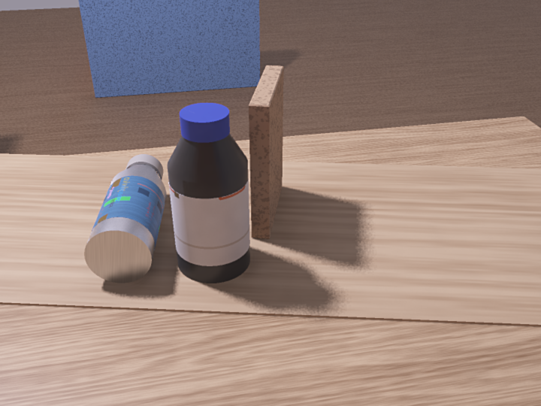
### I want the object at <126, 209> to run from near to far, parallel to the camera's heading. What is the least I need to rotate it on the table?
approx. 2 degrees

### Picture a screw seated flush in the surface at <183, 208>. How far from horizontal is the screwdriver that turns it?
approx. 0 degrees

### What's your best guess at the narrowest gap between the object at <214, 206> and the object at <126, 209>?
approx. 1.3 centimeters

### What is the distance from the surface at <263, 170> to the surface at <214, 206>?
approx. 5.8 centimeters

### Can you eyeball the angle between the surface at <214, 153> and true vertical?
approx. 30 degrees

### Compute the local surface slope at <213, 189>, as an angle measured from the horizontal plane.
approx. 90 degrees

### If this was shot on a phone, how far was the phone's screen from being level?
approx. 58 degrees

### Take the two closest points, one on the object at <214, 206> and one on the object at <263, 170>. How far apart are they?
approx. 1.1 centimeters

